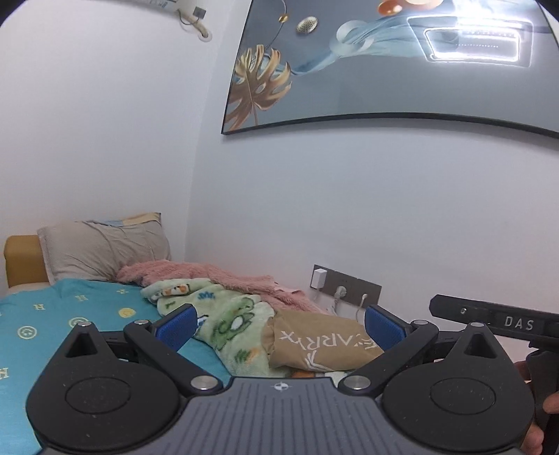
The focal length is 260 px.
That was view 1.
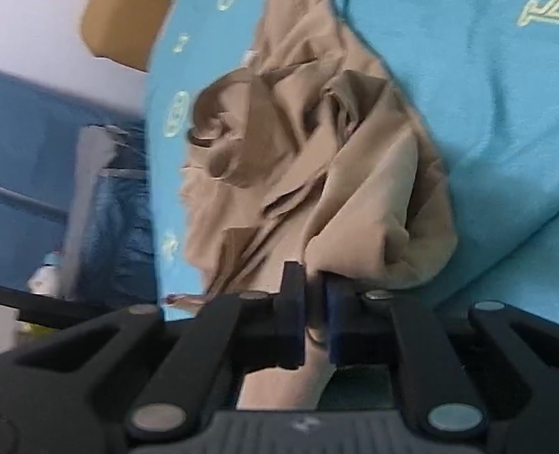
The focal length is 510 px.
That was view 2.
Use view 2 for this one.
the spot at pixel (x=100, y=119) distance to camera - 131.4cm
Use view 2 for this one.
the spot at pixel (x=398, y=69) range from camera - 29.5cm
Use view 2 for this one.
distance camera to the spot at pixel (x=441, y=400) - 6.3cm
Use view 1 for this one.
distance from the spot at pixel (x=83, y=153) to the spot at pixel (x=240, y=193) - 89.7cm
